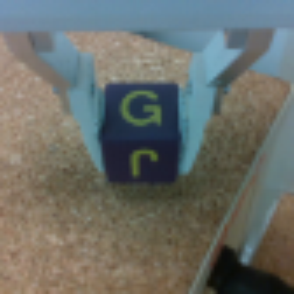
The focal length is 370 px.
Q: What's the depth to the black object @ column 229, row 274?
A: 9.2 inches.
